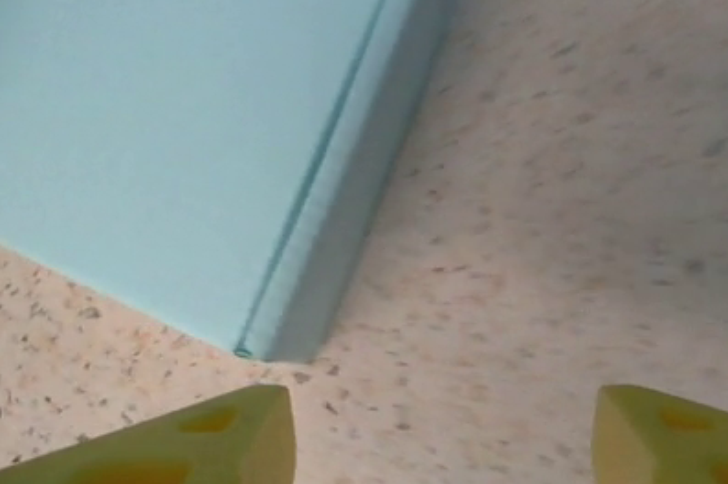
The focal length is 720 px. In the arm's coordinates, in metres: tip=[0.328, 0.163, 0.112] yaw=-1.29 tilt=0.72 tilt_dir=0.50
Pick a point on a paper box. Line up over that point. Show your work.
Paper box: at (120, 92)
Where the gripper would land: (513, 376)
Gap right in the picture ≈ -0.094 m
Gap up in the picture ≈ 0.072 m
Picture right, in the arm's axes = (cos(yaw), sin(yaw)) = (cos(-1.29), sin(-1.29)) = (0.277, -0.961)
Picture up, in the arm's axes = (-sin(yaw), cos(yaw)) = (0.961, 0.277)
Move = gap right × picture right + gap up × picture up = -0.094 × (0.277, -0.961) + 0.072 × (0.961, 0.277) = (0.043, 0.110) m
Goal = tip + move = (0.328, 0.163) + (0.043, 0.110) = (0.371, 0.273) m
Length of the move = √(0.043² + 0.110²) = 0.118 m
Lined up already (within 0.02 m)? 0.118 ≥ 0.02, so no
